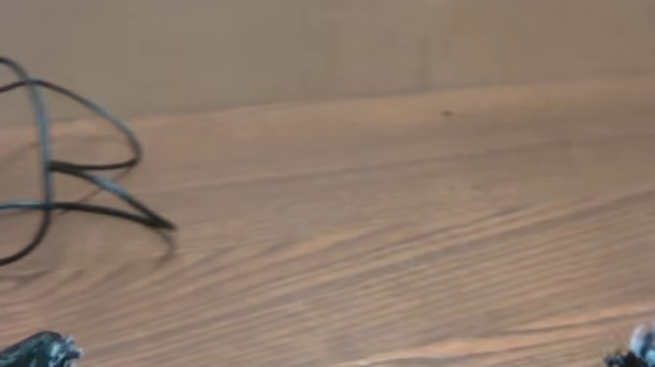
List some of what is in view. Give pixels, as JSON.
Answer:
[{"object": "tangled cables", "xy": [58, 186]}]

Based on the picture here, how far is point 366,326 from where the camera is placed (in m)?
0.342

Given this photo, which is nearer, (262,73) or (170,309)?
(170,309)

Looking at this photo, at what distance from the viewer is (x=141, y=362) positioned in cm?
32.0

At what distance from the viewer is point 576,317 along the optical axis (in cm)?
34.7

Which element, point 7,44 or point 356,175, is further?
point 7,44

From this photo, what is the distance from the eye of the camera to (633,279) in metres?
0.378

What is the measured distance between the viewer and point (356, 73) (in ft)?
2.111

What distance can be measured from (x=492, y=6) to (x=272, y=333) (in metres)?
0.481

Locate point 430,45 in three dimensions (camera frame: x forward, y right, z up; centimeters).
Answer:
(64.9, 12.1, 16.1)

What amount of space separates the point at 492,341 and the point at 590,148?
300 millimetres

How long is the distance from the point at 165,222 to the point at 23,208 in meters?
0.121

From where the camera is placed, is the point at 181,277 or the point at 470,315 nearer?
the point at 470,315

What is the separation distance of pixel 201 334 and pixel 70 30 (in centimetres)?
36.7

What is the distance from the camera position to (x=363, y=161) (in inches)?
20.44

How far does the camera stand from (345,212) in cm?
44.8

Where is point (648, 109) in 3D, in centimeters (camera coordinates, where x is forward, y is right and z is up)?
(62.9, 37.1, 8.5)

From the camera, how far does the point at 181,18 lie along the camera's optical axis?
0.571m
